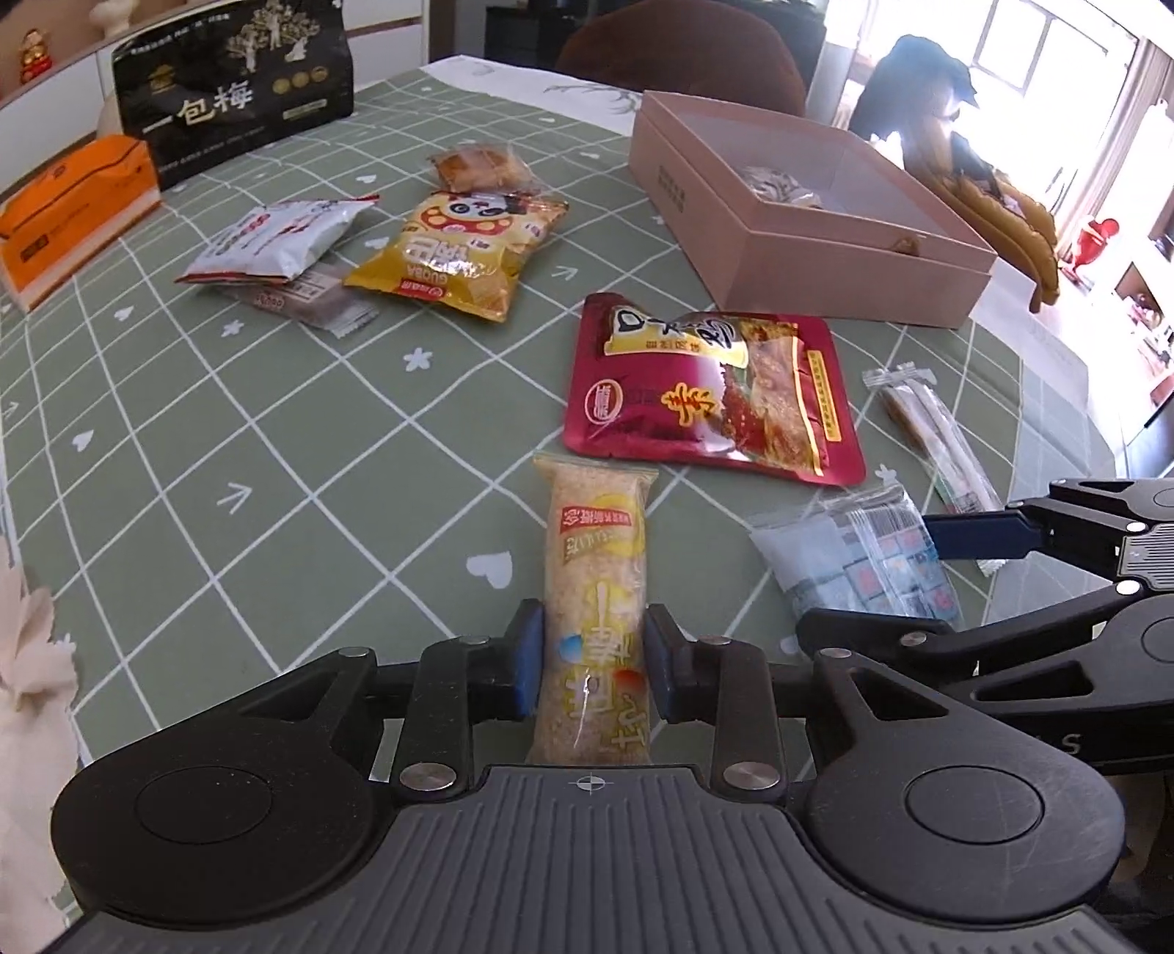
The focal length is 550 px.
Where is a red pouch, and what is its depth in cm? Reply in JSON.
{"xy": [704, 382], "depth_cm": 21.8}
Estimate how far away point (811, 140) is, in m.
0.368
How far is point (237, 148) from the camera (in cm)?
36.8
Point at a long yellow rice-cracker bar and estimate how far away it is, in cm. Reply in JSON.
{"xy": [594, 543], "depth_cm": 14.4}
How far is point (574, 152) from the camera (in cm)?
38.7
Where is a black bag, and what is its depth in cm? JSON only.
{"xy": [235, 102], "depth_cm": 33.8}
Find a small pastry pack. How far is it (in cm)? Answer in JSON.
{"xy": [478, 166], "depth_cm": 31.2}
